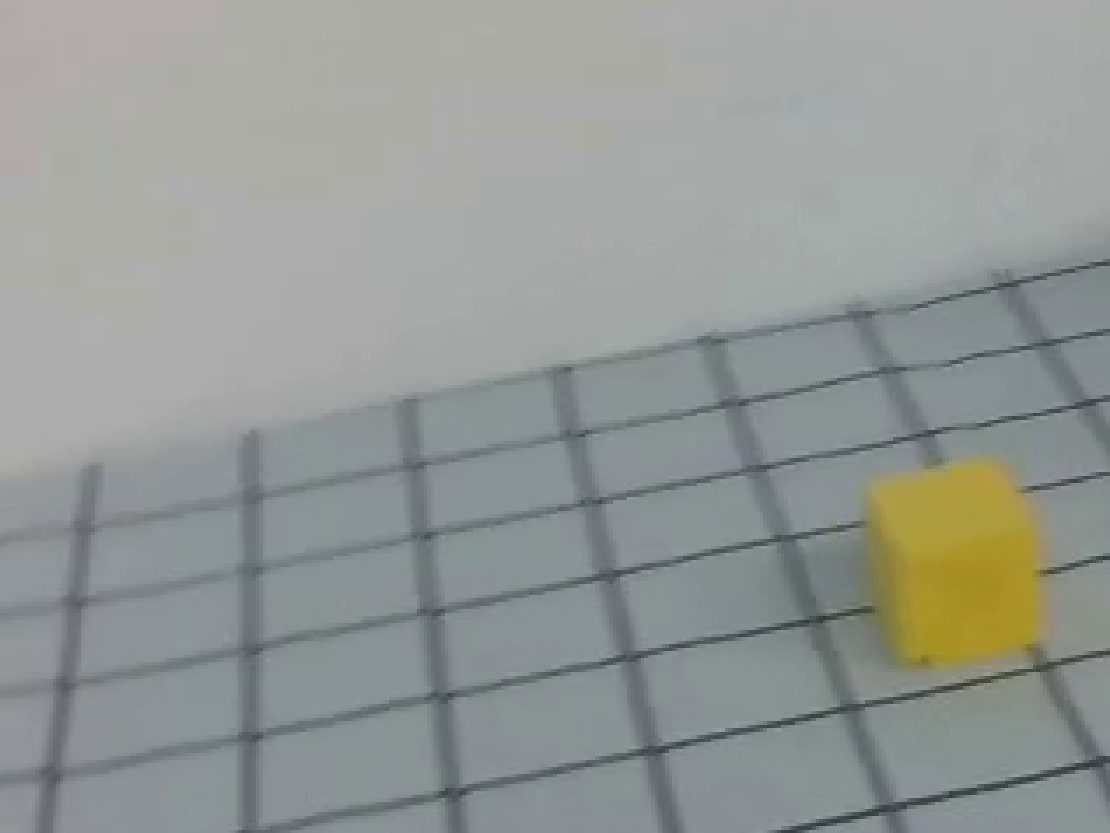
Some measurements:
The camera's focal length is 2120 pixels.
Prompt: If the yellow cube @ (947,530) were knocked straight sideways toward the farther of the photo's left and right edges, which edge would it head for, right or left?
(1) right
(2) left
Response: (2) left

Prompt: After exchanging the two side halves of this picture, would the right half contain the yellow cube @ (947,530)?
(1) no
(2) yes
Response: (1) no

